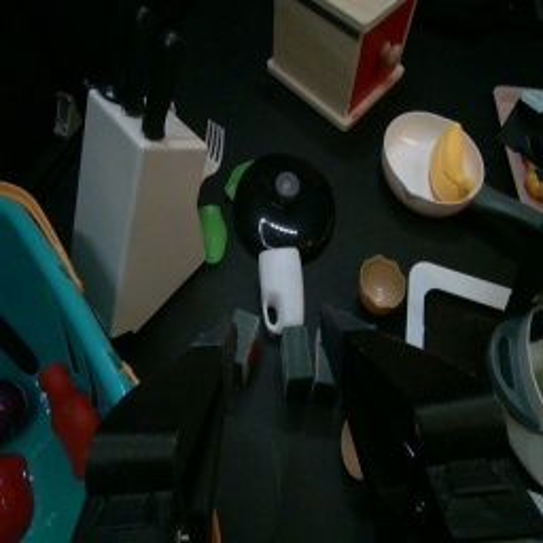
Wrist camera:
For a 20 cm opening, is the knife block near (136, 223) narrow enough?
Yes.
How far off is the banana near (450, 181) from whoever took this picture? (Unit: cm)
37.2 cm.
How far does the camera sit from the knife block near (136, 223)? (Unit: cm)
24.5 cm.
